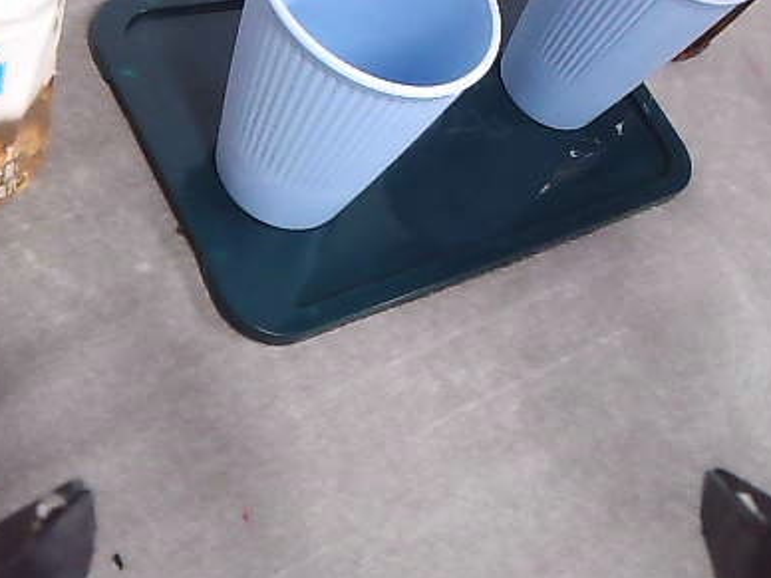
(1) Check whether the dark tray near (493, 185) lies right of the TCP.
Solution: Yes
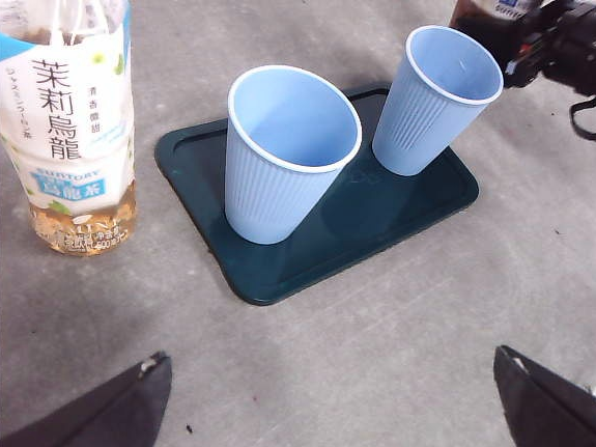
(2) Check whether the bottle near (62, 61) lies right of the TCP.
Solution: No
